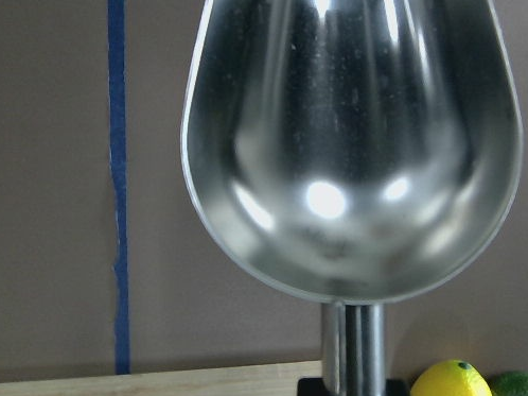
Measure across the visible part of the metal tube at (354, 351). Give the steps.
Actual span ≈ 1.6 cm
Endpoints: (322, 351), (383, 351)
Span in pixels = 383 - 322 = 61 px
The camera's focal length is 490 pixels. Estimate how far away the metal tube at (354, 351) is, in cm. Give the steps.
Distance = focal length × actual span / span in pixels = 490 × 1.6 / 61 = 12.9 cm
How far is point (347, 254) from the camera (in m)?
0.150
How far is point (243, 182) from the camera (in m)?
0.162
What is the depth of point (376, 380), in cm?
12.4
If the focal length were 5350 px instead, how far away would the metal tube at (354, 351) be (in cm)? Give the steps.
Distance = focal length × actual span / span in pixels = 5350 × 1.6 / 61 = 140.3 cm
